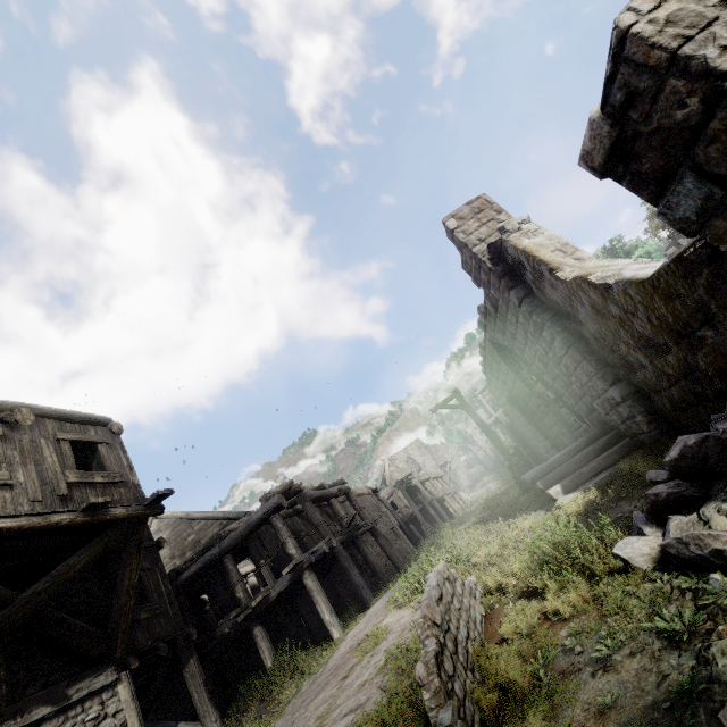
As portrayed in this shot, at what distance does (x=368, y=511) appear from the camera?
25.3 metres

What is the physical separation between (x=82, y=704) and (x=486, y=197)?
14.6 m

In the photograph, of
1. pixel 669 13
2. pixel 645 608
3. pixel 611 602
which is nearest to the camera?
pixel 669 13

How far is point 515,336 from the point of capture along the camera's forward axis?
11.1 meters

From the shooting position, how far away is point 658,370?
600 cm

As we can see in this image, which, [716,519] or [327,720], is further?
[327,720]

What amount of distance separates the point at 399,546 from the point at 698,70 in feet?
86.2

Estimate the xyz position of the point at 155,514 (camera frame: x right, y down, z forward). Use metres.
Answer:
(-5.39, 3.89, 9.40)

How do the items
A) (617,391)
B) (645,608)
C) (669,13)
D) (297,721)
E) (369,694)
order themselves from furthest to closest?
(617,391)
(297,721)
(369,694)
(645,608)
(669,13)

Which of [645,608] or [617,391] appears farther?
[617,391]

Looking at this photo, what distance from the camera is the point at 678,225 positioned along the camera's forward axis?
3590 millimetres

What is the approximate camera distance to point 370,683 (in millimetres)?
5430

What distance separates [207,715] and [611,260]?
14387 millimetres

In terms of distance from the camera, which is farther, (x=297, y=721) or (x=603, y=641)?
(x=297, y=721)

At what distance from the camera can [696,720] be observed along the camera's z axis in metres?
2.22

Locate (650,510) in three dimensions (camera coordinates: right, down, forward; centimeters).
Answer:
(332, 170, 421)

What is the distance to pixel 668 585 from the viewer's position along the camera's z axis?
11.2 feet

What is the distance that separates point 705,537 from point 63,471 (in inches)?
435

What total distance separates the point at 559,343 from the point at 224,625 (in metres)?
13.4

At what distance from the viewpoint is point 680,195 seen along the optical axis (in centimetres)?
338

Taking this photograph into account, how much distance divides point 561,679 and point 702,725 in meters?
1.30

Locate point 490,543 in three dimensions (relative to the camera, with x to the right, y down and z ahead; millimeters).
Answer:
(3199, 4547, 9180)

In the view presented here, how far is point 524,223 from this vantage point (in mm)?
7727
